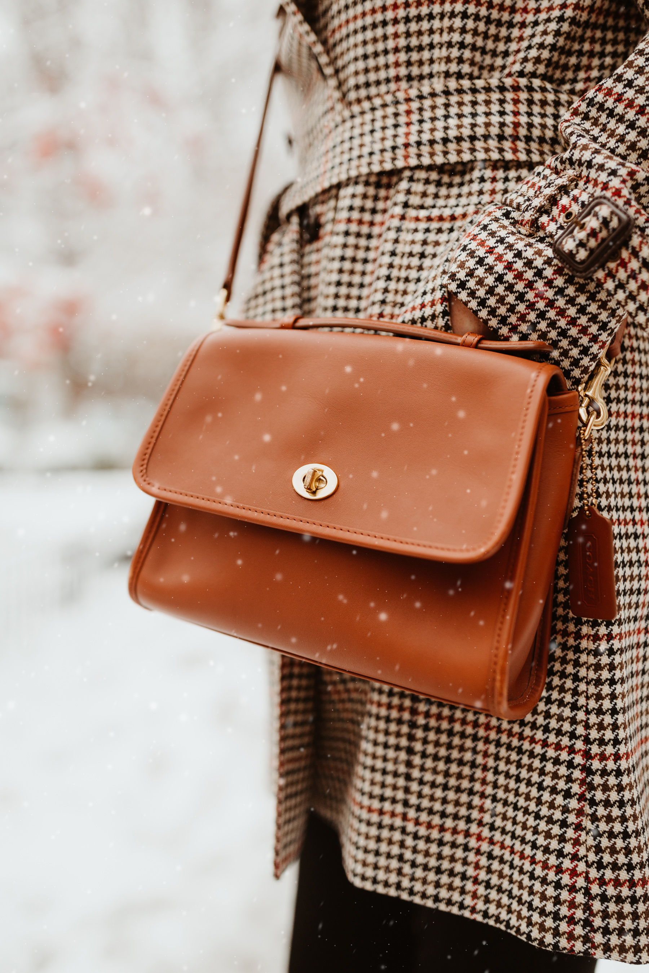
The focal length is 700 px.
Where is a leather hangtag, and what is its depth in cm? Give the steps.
Pixel: (592, 566)
Endpoints: (589, 507), (595, 618)
Size in the image = √((595 - 589)² + (618 - 507)²) = 111 px
Physical size ≈ 6.3 cm
Depth = focal length × physical size / size in the image = 700 × 6.3 / 111 = 39.7 cm
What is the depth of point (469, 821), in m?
0.465
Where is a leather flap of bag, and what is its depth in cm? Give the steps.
Pixel: (358, 427)
Endpoints: (154, 424), (530, 451)
Size in the image = √((530 - 154)² + (451 - 424)²) = 377 px
Physical size ≈ 22.3 cm
Depth = focal length × physical size / size in the image = 700 × 22.3 / 377 = 41.4 cm
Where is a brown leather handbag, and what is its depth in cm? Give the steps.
Pixel: (363, 502)
Endpoints: (154, 424), (553, 570)
Size in the image = √((553 - 154)² + (570 - 424)²) = 425 px
Physical size ≈ 24.7 cm
Depth = focal length × physical size / size in the image = 700 × 24.7 / 425 = 40.7 cm
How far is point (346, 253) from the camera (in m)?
0.496
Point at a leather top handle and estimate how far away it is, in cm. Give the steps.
Pixel: (397, 330)
Endpoints: (228, 321), (549, 347)
Size in the image = √((549 - 228)² + (347 - 321)²) = 322 px
Physical size ≈ 19.2 cm
Depth = focal length × physical size / size in the image = 700 × 19.2 / 322 = 41.7 cm
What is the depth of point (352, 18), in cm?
47.8
